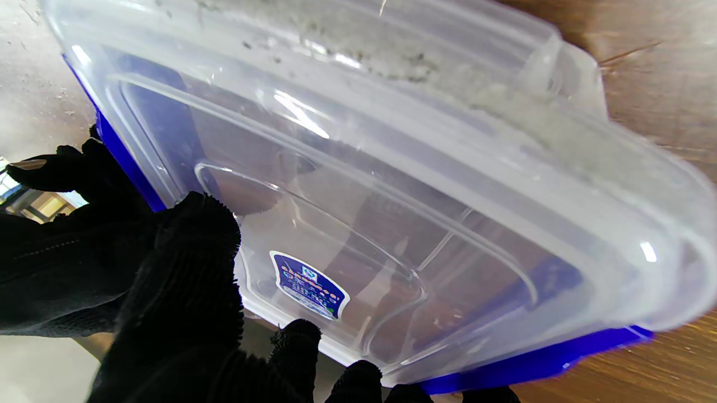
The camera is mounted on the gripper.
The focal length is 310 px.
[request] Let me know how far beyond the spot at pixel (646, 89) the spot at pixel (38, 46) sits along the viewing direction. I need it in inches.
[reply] 5.8 in
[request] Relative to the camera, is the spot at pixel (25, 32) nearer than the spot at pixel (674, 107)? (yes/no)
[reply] No
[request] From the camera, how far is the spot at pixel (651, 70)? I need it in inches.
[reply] 3.1 in
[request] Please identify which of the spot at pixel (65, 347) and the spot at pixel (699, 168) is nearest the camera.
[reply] The spot at pixel (699, 168)
